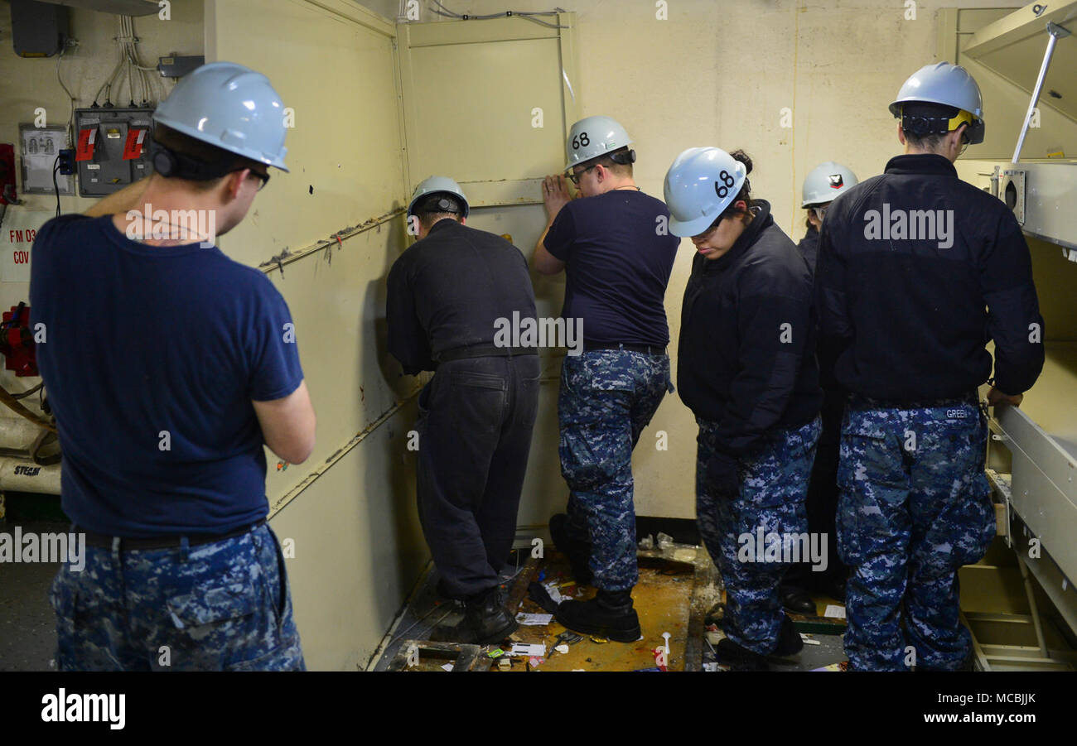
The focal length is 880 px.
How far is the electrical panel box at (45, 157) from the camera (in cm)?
366.4
